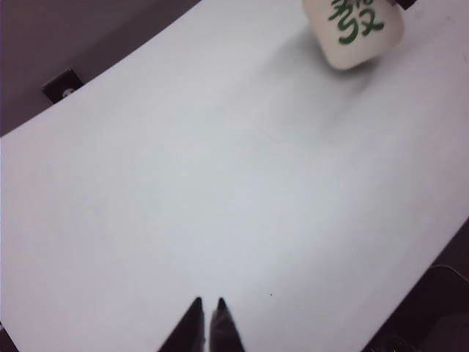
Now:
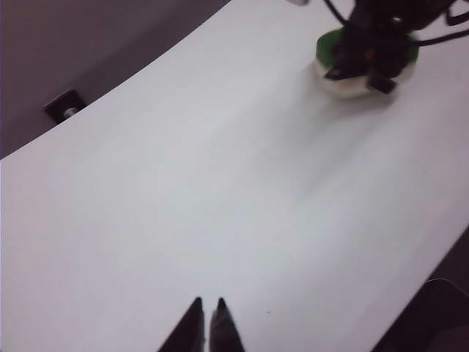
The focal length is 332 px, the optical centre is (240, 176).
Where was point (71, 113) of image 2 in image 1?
[69, 93]
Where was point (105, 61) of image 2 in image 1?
[104, 41]
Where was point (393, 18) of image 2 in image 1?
moved
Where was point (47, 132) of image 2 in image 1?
[44, 113]
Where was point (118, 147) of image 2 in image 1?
[116, 131]
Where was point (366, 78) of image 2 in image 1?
moved
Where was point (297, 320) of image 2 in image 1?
[298, 312]
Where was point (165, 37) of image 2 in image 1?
[166, 16]
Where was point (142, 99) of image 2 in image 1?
[142, 80]
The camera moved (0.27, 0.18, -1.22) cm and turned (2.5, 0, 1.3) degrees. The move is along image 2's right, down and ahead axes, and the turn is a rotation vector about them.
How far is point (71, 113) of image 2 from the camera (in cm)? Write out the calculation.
Same point in image 1: (69, 93)
Lens distortion: small
With the camera's turn undone = (69, 93) rotated by (-2.5, 0, -1.3) degrees = (69, 112)
Parallax in x = 69 − 71 = -2 px, too small to triangulate
Depth ≈ 83.4 cm
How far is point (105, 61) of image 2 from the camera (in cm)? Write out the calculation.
Same point in image 1: (104, 41)
Lens distortion: small
With the camera's turn undone = (104, 41) rotated by (-2.5, 0, -1.3) degrees = (103, 61)
Parallax in x = 103 − 105 = -2 px, too small to triangulate
Depth ≈ 81.5 cm
